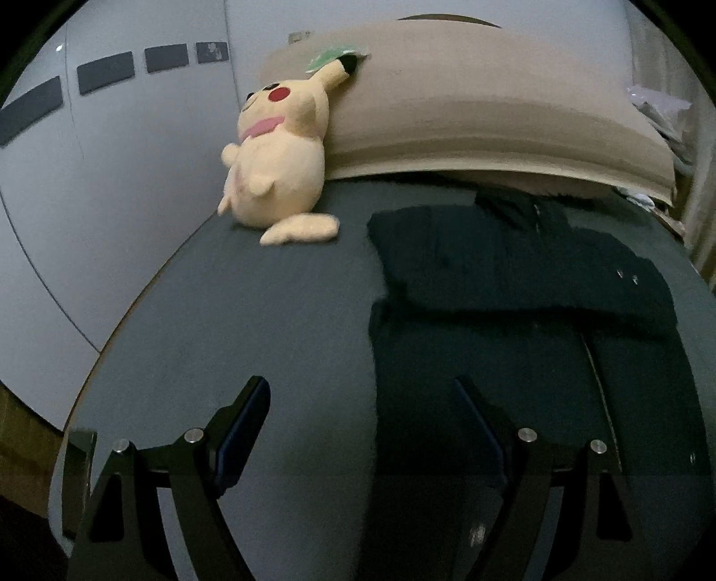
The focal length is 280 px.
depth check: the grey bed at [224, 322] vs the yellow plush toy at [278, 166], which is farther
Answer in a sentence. The yellow plush toy lies farther out.
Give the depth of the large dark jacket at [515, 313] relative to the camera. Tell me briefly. Estimated at 26 cm.
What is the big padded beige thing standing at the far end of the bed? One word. Headboard
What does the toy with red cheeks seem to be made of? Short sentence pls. It looks like it's made of soft plush fabric.
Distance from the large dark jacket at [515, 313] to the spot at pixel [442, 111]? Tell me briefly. Just about 42 cm.
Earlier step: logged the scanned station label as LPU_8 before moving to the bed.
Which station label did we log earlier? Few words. Station label LPU_8
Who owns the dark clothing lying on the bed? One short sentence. I can't tell who owns it from the photo.
